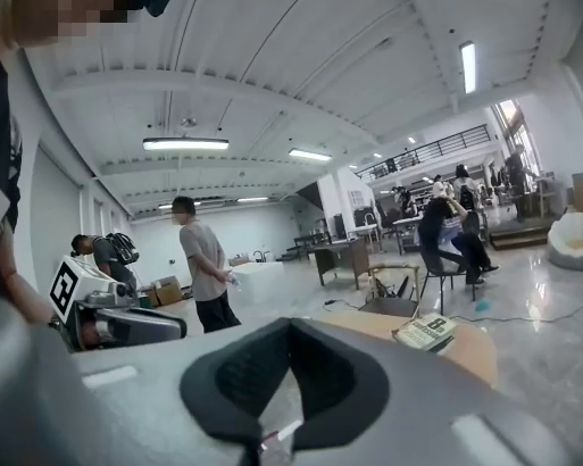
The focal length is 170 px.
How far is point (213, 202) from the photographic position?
4.549 metres

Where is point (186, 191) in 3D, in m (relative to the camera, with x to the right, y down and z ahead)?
(-2.858, -1.138, 4.217)

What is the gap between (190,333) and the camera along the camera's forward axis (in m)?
2.040

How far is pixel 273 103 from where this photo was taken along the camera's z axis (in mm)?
1881

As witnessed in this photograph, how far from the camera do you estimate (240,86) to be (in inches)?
62.10

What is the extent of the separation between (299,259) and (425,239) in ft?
13.372

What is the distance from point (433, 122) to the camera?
2.645 meters

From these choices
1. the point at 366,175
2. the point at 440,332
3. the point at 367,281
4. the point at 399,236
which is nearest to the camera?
the point at 440,332

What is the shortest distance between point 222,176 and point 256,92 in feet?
9.065

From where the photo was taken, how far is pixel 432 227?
128.8cm

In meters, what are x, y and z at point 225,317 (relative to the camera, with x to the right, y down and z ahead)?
(-0.579, 0.745, 1.368)

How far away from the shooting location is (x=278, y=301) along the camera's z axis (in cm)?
277.3

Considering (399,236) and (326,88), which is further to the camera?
(399,236)

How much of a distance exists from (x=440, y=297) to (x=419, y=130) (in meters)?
3.503

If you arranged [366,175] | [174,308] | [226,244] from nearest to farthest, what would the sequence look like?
[174,308] < [226,244] < [366,175]

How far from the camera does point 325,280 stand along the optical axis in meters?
3.350

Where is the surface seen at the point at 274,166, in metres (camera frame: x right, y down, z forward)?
(-0.427, -1.671, 4.143)

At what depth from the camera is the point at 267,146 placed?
10.727 ft

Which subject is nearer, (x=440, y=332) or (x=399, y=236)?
(x=440, y=332)

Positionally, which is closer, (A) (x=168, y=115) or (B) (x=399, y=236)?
(A) (x=168, y=115)

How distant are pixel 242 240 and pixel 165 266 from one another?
2.455 m

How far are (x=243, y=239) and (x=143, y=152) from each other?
3.177 metres

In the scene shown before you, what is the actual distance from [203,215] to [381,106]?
478.5 centimetres
